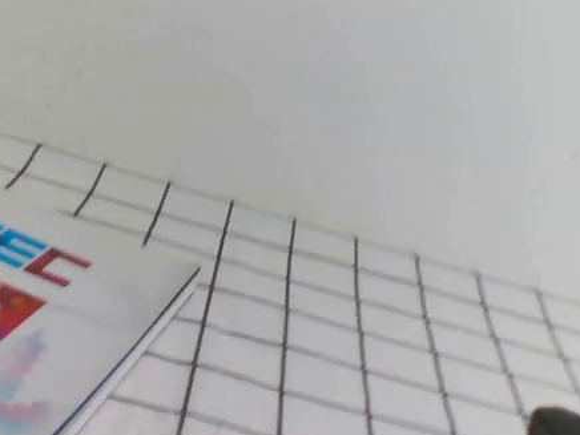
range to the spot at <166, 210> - 563 mm.
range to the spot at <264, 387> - 424 mm.
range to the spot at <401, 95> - 559 mm.
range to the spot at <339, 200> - 599 mm.
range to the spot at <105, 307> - 427 mm.
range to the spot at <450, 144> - 573 mm.
